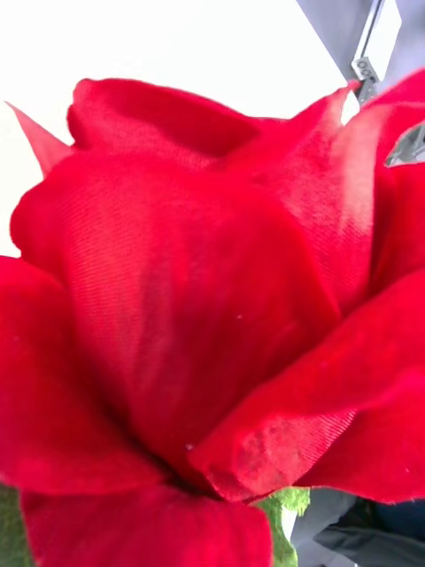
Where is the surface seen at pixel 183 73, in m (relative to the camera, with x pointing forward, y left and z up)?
(0.234, 0.016, 0.143)

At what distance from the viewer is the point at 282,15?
0.950ft

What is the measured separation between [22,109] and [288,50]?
23.7cm

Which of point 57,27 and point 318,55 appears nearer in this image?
point 57,27

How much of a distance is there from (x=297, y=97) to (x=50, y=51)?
0.728 ft

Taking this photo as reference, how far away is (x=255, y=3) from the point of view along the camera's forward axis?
0.876ft

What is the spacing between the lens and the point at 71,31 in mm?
183

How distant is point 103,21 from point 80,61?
28mm

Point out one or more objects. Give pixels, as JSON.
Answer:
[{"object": "red bloom", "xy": [177, 310]}]

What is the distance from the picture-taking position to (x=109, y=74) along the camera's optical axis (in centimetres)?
20.0

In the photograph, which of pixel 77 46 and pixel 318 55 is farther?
pixel 318 55

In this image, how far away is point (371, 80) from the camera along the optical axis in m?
0.395

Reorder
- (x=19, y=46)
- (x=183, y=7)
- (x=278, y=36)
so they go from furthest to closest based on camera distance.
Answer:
(x=278, y=36), (x=183, y=7), (x=19, y=46)

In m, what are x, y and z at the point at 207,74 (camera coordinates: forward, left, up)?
(0.247, 0.000, 0.150)

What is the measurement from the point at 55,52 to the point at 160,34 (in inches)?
2.87

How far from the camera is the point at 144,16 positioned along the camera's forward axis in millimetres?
209

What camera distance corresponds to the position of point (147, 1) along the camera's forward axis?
20.9 centimetres

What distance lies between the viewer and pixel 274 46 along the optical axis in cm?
28.9
